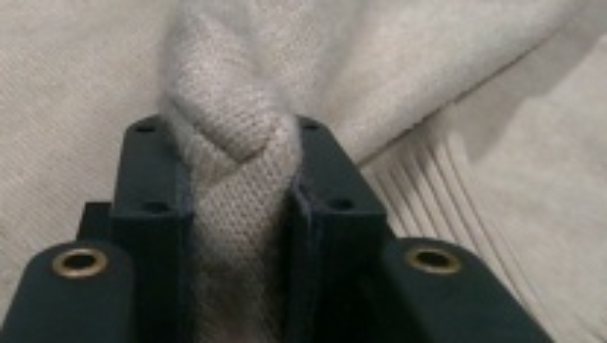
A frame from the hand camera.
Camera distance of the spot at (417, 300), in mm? Roughly 76 mm.
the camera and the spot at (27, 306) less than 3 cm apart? No.
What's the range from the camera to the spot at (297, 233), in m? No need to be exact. Roughly 0.09 m.
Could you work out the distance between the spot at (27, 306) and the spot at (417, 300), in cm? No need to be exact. Roughly 4 cm.
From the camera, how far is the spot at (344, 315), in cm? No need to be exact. Roughly 9 cm.
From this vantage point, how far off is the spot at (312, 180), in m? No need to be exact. Roughly 0.09 m.
